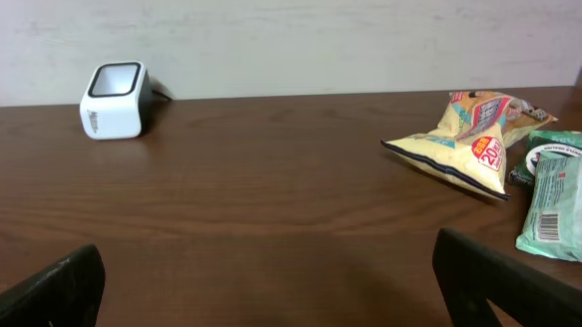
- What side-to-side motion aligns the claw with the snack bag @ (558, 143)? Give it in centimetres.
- Approximately 32.5 centimetres right.
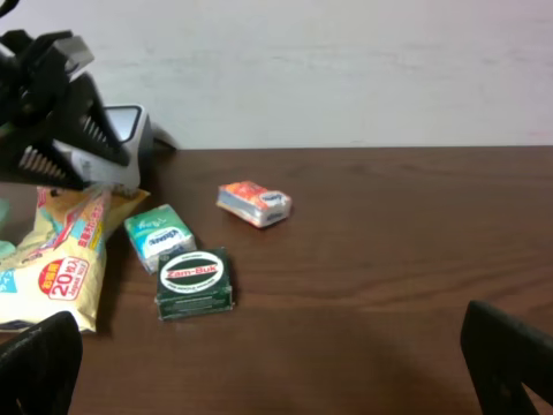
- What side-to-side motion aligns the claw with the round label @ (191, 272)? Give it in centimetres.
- Approximately 6.4 centimetres left.
